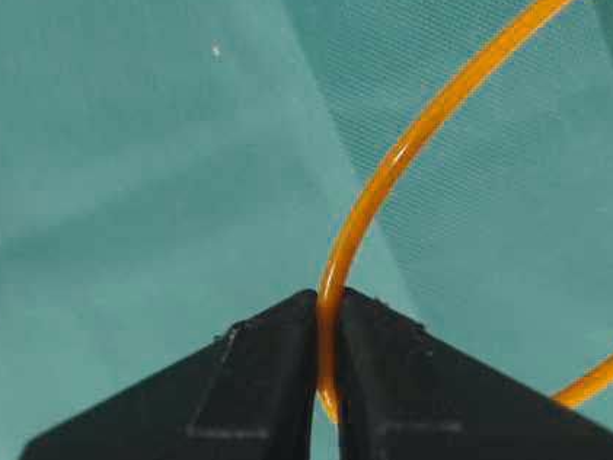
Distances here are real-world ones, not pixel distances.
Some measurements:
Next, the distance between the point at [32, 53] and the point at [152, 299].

approx 8.3 cm

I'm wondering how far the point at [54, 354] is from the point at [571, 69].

Around 18.5 cm, point to point.

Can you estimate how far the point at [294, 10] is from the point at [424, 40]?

Around 3.8 cm, point to point.

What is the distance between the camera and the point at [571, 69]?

Roughly 27.1 cm.

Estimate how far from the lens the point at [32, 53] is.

The point at [32, 53] sits about 28.8 cm away.

